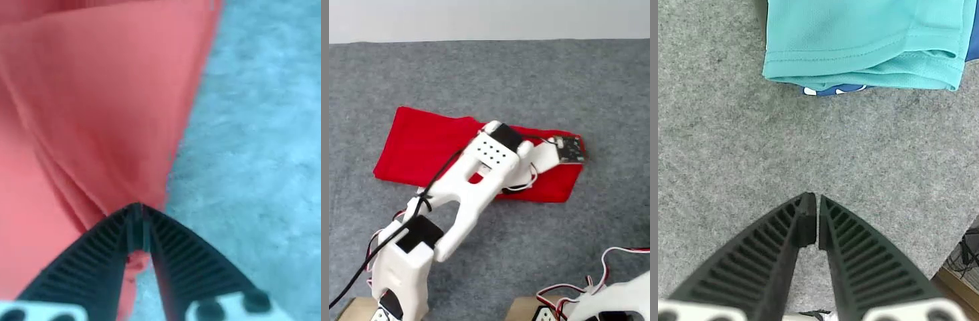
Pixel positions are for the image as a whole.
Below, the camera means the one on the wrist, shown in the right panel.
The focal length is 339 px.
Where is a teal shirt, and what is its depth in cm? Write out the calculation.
Location: (870, 35)
Endpoints: (767, 28), (970, 28)
Apparent size = 970 - 767 = 203 px
Actual size ≈ 13.3 cm
Distance from the camera = focal length * actual size / apparent size = 339 * 13.3 / 203 = 22.2 cm
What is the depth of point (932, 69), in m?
0.211
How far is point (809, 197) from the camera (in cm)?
13.7
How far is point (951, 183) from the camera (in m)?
0.283
